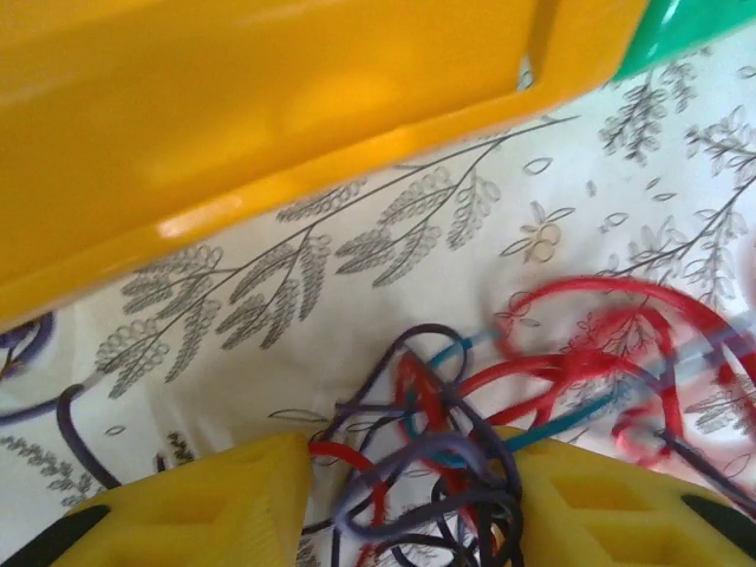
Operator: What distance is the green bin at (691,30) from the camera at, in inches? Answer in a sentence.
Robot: It's about 2.6in away.
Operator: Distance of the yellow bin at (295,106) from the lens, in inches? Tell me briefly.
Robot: Close to 2.1in.
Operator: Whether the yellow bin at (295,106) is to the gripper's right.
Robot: nope
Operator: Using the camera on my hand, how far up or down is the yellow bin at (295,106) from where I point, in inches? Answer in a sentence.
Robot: Go 2.6in up.
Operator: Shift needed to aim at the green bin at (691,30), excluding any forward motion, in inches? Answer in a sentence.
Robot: The offset is 1.7in to the right and 3.0in up.
